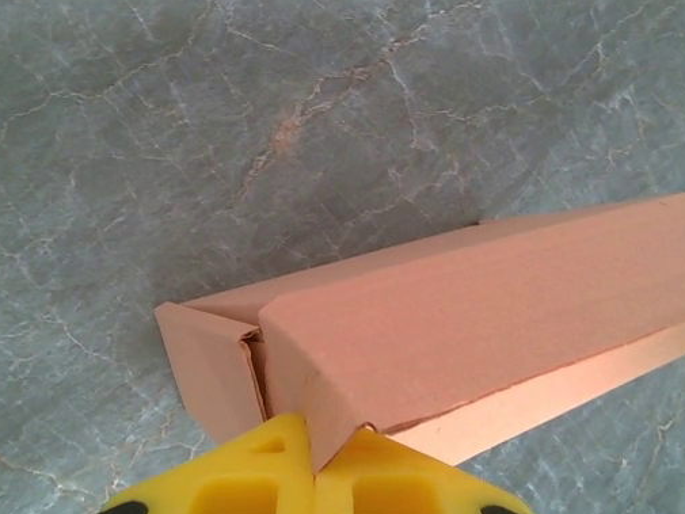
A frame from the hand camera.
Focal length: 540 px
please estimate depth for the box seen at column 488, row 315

Approximately 12.0 centimetres.

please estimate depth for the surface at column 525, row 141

Approximately 27.2 centimetres.

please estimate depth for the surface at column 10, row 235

Approximately 16.4 centimetres.

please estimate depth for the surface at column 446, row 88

Approximately 24.9 centimetres.

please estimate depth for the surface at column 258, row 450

Approximately 7.8 centimetres.

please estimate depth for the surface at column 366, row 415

Approximately 8.6 centimetres.

